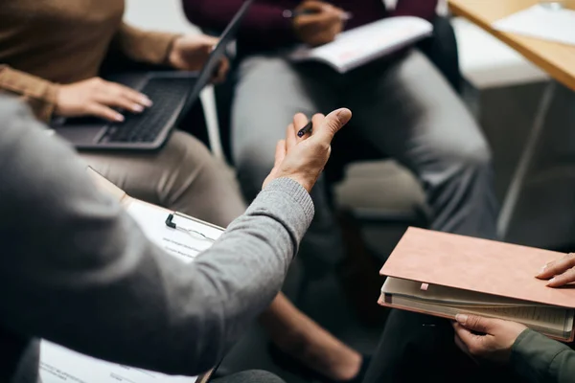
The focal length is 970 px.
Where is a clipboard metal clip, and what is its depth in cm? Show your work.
Location: (186, 230)
Edges: (166, 219), (215, 241)
Size in pixels = √((215 - 166)² + (241 - 219)²) = 54 px
True size ≈ 8.1 cm
Depth = focal length × true size / size in pixels = 970 × 8.1 / 54 = 145.5 cm
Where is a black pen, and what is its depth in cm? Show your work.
Location: (310, 11)
Edges: (282, 13), (353, 15)
Size in pixels = √((353 - 282)² + (15 - 13)²) = 71 px
True size ≈ 15.3 cm
Depth = focal length × true size / size in pixels = 970 × 15.3 / 71 = 209.0 cm
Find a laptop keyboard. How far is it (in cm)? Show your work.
Location: (150, 115)
Edges: (105, 142), (194, 78)
Size in pixels = √((194 - 105)² + (142 - 78)²) = 110 px
True size ≈ 20.6 cm
Depth = focal length × true size / size in pixels = 970 × 20.6 / 110 = 181.7 cm
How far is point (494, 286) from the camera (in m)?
1.396
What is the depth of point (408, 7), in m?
2.117
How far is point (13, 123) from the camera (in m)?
1.072
